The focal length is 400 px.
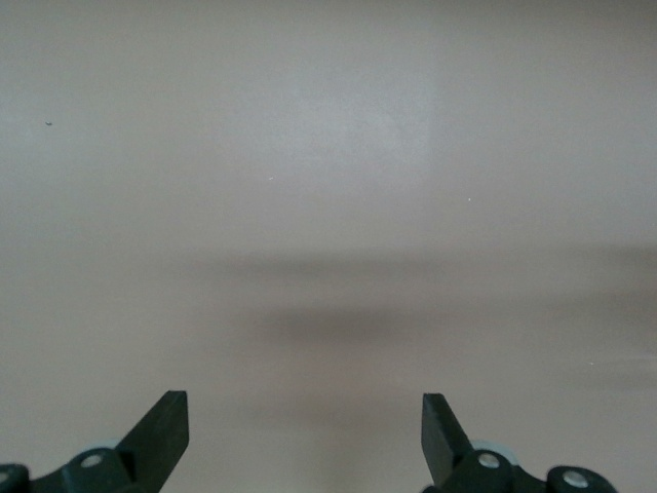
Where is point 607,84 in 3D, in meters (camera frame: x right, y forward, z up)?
(0.361, 0.516, 0.218)

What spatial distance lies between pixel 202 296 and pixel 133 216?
14.8 cm

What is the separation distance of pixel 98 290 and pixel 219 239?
0.197m

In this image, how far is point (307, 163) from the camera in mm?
541

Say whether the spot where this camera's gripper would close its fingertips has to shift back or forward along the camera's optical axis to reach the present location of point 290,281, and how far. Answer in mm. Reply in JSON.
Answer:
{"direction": "forward", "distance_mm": 405}

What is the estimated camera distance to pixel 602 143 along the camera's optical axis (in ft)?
1.736

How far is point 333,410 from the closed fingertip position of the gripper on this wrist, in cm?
47.3

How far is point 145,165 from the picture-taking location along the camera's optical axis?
545mm

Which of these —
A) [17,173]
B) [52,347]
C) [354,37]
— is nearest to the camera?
[354,37]

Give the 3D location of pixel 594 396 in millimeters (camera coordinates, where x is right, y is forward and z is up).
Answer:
(396, 593, -220)

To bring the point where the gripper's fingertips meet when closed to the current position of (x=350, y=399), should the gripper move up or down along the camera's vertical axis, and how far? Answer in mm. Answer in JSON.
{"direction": "down", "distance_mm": 161}

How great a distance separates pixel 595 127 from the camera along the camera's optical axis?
526 millimetres

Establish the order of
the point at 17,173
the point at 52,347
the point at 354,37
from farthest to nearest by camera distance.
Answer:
the point at 52,347
the point at 17,173
the point at 354,37

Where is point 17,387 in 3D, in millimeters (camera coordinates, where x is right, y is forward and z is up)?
(-480, 603, -209)

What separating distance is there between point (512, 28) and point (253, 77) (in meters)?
0.341

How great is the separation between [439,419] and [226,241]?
0.476 metres

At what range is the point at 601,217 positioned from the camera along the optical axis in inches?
21.51

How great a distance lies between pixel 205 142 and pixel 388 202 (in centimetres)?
26.2

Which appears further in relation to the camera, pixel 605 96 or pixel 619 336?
pixel 619 336

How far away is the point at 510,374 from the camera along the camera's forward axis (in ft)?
1.931

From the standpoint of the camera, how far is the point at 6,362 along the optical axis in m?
0.596

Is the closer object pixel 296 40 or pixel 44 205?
pixel 296 40

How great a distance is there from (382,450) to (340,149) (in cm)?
45.7

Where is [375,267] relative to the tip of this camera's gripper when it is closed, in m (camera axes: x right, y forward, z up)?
(0.072, 0.400, 0.039)

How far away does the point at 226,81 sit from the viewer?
52.4 centimetres

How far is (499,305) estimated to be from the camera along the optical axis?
571 millimetres
